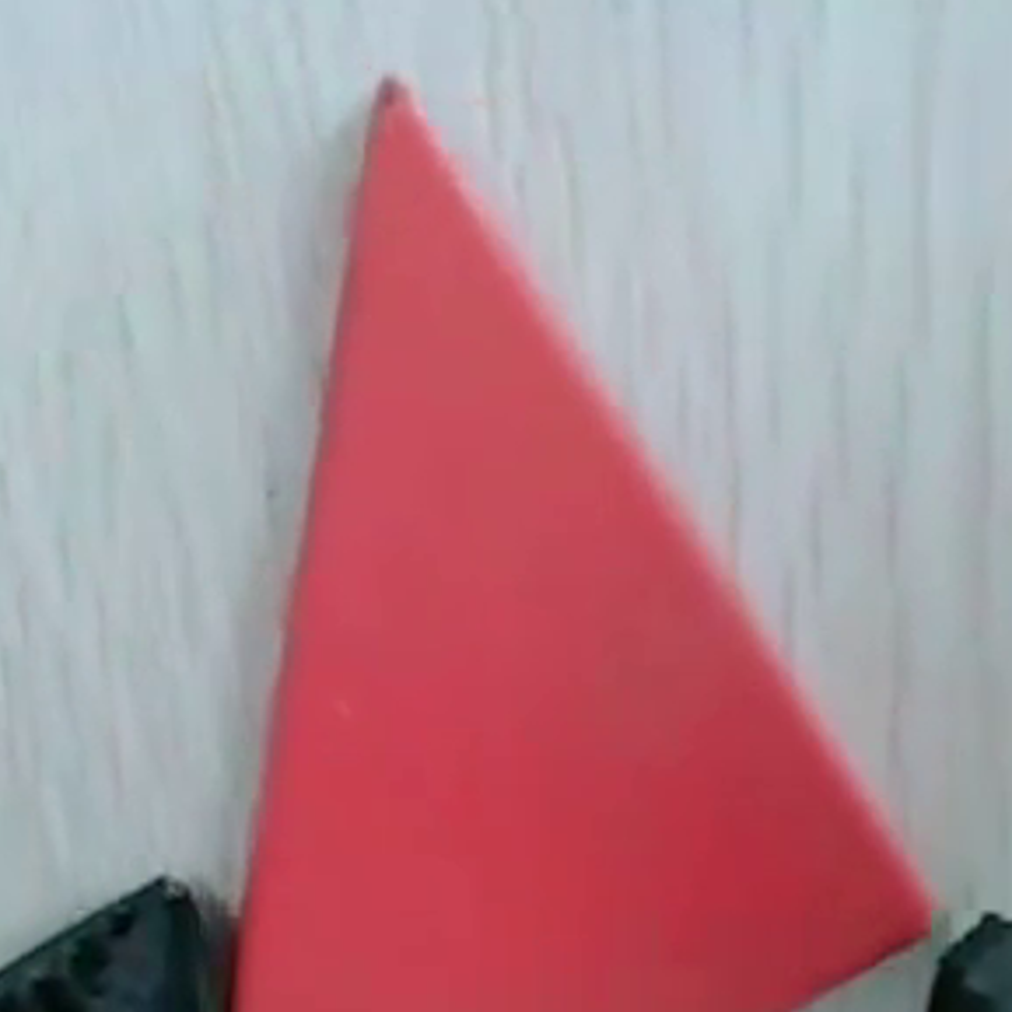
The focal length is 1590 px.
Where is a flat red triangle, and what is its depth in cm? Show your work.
Position in the image: (544, 782)
Edges: (273, 720), (879, 817)
Size in pixels = sqrt((879 - 273)^2 + (817 - 720)^2) = 614 px
True size ≈ 4.6 cm
Distance = focal length * true size / size in pixels = 1590 * 4.6 / 614 = 11.9 cm
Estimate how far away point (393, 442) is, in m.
0.106
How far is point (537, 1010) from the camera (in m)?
0.120
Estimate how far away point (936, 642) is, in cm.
11.6
